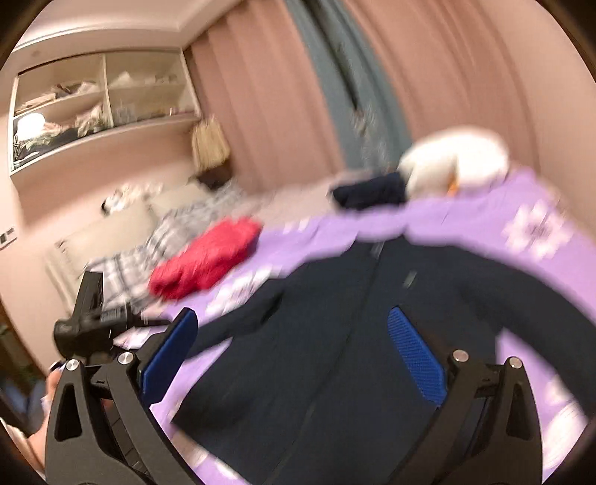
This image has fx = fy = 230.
Looking at the dark garment seen at (386,189), how wide is it?
Answer: My estimate is 95 millimeters.
What's the distance to the white plush toy from the camera position?
Answer: Close to 591 millimeters.
